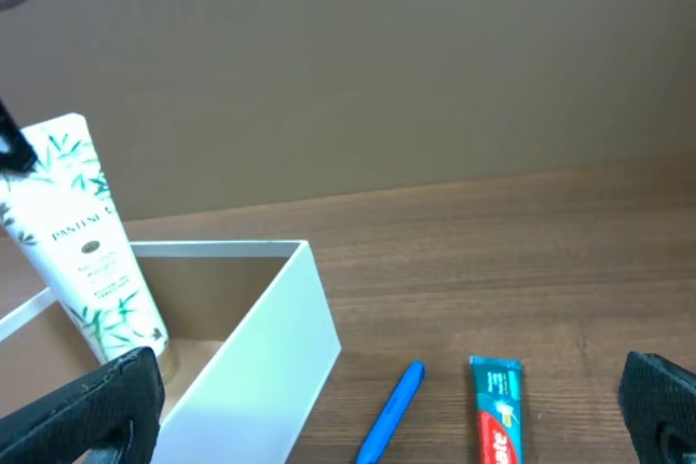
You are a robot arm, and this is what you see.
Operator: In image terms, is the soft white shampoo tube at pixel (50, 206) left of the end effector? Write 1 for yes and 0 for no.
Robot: 1
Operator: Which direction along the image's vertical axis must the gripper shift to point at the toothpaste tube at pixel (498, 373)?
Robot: down
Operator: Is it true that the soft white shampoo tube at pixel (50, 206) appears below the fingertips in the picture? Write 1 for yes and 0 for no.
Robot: 0
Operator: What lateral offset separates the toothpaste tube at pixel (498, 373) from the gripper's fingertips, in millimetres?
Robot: 62 right
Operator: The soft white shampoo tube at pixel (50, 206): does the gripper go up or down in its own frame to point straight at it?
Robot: down
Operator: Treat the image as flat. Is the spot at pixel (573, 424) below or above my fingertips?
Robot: below
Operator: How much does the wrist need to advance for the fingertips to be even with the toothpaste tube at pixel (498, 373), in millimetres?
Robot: 169
